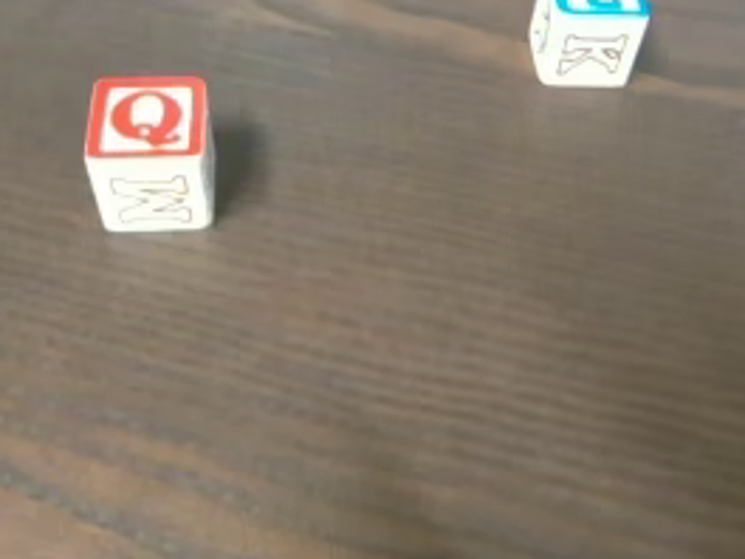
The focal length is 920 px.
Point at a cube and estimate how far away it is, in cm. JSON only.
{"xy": [148, 153], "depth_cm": 23.4}
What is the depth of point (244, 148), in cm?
27.8
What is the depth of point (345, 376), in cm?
23.5
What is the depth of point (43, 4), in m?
0.309
